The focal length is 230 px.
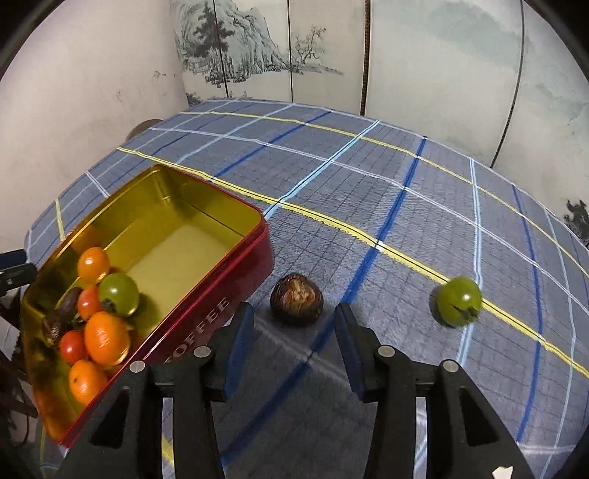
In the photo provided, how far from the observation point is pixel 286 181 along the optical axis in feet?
0.825

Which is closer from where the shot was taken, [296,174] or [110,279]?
[110,279]

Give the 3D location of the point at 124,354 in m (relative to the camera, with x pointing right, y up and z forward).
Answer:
(-0.120, -0.074, 0.115)

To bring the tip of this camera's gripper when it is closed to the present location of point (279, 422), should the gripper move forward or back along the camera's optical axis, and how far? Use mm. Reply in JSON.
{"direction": "back", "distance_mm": 23}

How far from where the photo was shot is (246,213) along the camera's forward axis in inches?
6.35

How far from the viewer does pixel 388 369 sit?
0.064m

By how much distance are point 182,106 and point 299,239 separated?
189.0 cm

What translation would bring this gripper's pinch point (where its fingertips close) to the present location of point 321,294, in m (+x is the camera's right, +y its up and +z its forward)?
(0.018, 0.007, 0.019)

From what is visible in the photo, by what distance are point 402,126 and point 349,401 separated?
81.0cm

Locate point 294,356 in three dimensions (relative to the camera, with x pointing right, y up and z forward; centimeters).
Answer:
(0.1, -6.8, 13.3)

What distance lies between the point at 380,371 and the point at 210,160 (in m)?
0.327

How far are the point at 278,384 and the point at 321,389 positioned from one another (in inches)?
1.03

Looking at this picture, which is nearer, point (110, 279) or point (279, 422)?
point (279, 422)

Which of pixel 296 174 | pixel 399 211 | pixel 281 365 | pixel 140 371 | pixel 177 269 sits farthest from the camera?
pixel 296 174

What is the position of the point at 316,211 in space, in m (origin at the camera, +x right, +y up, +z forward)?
(0.022, 0.037, 0.216)

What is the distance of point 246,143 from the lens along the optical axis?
327 millimetres

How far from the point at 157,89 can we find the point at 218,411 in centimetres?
193.3

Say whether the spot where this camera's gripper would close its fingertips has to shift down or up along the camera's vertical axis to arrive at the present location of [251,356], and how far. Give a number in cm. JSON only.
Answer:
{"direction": "down", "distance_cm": 3.3}

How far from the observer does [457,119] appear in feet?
1.596

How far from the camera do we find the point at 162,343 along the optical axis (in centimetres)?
9.8

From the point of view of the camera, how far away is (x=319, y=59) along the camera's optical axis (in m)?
0.685

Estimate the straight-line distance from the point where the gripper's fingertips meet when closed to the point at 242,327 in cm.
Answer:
4.3

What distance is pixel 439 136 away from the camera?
56.9cm

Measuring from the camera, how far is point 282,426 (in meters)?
0.104

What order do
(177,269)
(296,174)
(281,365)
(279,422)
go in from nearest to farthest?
(279,422), (281,365), (177,269), (296,174)

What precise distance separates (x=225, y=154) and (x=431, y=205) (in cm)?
29.0

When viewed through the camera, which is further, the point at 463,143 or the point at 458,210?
the point at 463,143
